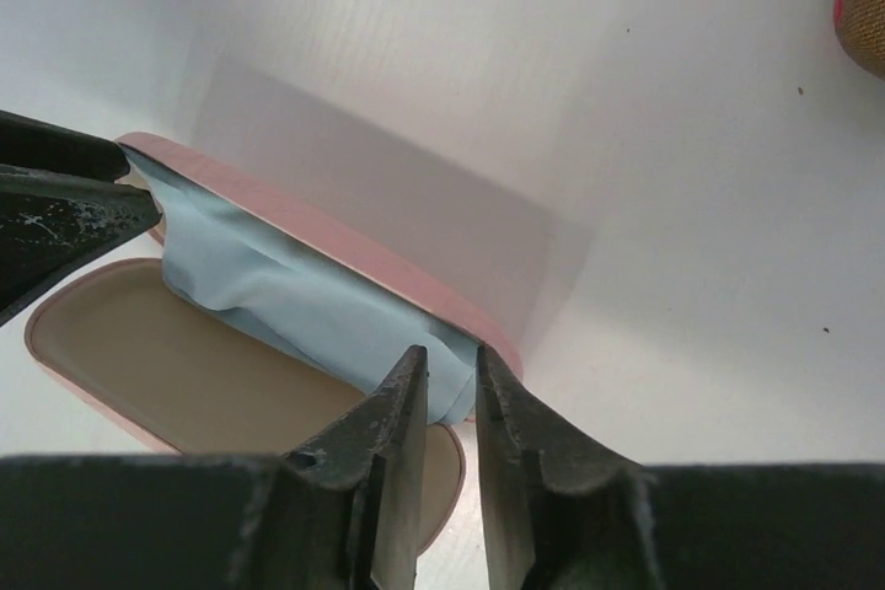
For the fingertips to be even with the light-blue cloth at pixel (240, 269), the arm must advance 39 mm.
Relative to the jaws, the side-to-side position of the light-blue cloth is 71 mm left.
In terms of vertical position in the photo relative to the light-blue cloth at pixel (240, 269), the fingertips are further down.
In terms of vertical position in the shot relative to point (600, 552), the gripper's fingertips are further up.
